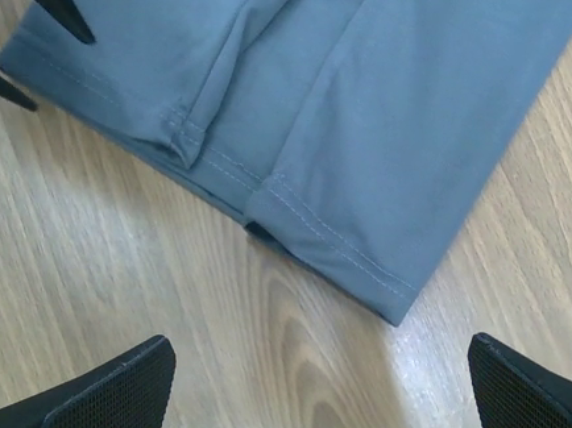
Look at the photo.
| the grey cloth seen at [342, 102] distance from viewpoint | 25 cm |
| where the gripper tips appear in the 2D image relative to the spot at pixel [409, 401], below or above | above |
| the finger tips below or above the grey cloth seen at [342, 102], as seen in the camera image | below |
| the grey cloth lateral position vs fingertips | 1 cm to the right |
